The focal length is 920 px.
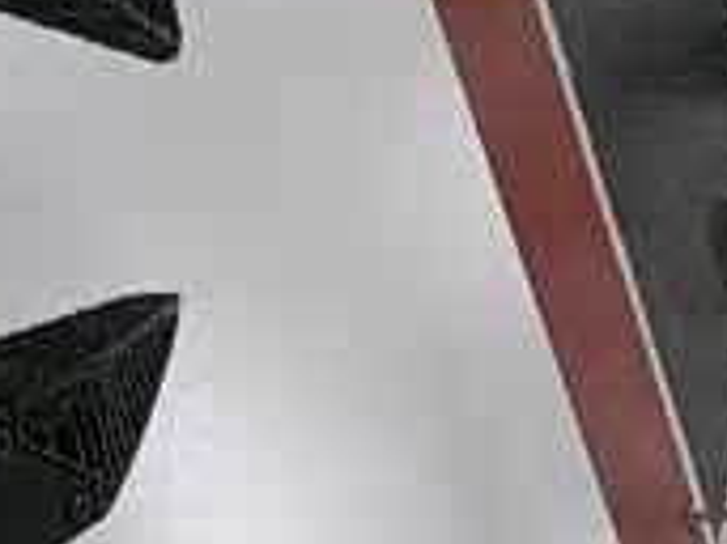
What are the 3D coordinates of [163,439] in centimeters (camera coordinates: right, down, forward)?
(-7.6, 6.5, 38.5)

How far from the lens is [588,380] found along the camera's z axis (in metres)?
2.857

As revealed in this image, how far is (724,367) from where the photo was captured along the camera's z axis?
430.5 cm

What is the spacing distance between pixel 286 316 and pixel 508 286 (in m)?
0.228

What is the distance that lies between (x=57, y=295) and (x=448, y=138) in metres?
0.307

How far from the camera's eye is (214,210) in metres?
0.422

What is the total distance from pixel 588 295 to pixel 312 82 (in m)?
2.598

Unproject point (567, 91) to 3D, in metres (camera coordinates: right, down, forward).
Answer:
(0.708, -0.625, 3.095)

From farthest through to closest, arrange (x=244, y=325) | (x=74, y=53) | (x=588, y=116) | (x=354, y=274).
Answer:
1. (x=588, y=116)
2. (x=354, y=274)
3. (x=244, y=325)
4. (x=74, y=53)

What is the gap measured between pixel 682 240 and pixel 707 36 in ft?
5.937

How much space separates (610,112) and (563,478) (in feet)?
9.842

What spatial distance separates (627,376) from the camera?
316.0 cm

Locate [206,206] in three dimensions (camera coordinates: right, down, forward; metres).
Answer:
(-0.067, -0.030, 0.417)

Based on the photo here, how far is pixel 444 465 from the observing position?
1.797ft

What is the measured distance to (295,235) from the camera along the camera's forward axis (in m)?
0.464

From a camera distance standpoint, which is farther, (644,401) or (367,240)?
(644,401)

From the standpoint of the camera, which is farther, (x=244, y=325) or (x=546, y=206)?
(x=546, y=206)

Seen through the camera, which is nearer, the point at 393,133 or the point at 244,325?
the point at 244,325

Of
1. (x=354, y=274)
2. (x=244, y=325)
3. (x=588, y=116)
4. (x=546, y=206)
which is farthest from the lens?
(x=588, y=116)

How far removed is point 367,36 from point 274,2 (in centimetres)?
8.0

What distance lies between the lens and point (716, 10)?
18.179ft

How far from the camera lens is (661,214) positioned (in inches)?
149.37

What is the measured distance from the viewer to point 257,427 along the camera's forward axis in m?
0.428
